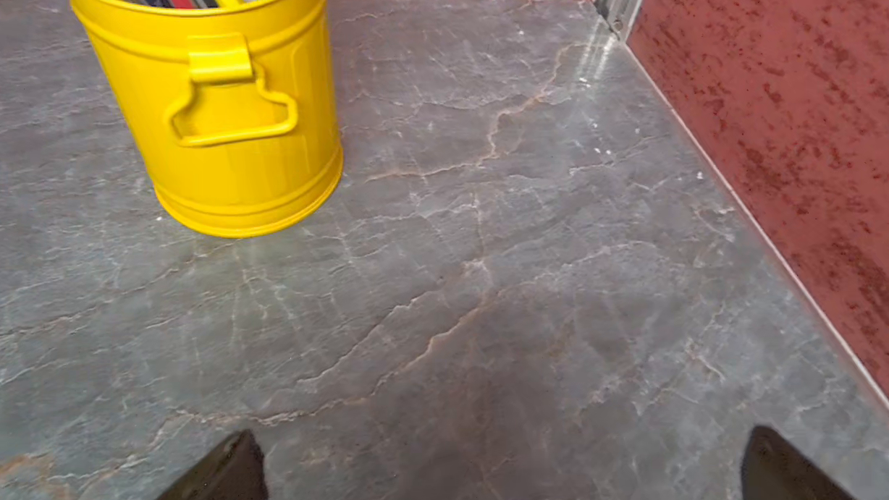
Question: Operator question: is the glossy yellow painted-metal bucket at (229, 88) to the gripper's left in this view?
Answer: yes

Question: In the direction the gripper is pointing, how far off is the glossy yellow painted-metal bucket at (229, 88)?
Answer: about 11.2 cm

